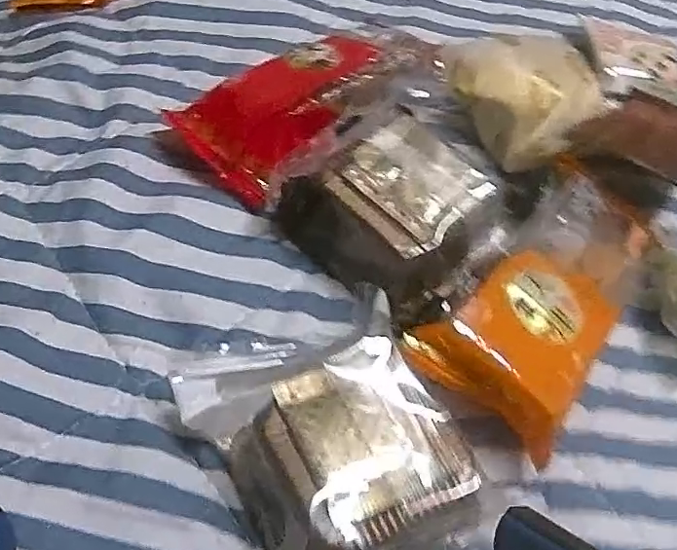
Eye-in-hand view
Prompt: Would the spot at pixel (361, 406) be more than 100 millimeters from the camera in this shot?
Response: yes

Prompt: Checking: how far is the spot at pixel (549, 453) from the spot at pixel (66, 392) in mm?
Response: approximately 154 millimeters

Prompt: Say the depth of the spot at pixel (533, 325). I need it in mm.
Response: approximately 227 millimeters

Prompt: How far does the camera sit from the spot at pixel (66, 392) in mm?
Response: approximately 219 millimeters

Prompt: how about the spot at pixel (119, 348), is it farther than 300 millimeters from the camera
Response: no

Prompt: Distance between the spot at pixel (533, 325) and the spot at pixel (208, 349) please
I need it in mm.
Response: approximately 107 millimeters

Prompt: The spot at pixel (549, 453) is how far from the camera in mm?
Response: approximately 216 millimeters

